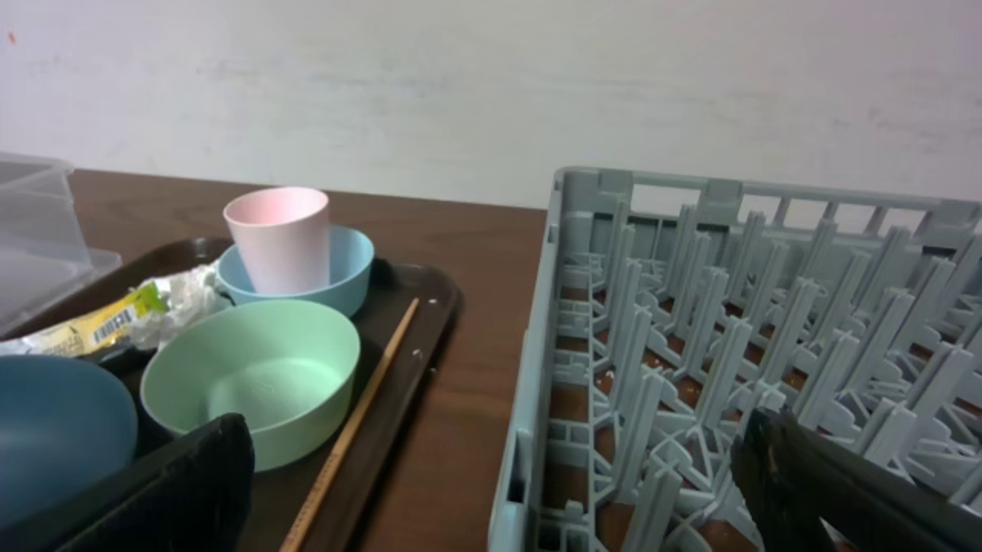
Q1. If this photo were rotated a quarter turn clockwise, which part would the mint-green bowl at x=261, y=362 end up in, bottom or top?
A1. top

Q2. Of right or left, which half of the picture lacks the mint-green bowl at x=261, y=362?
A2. right

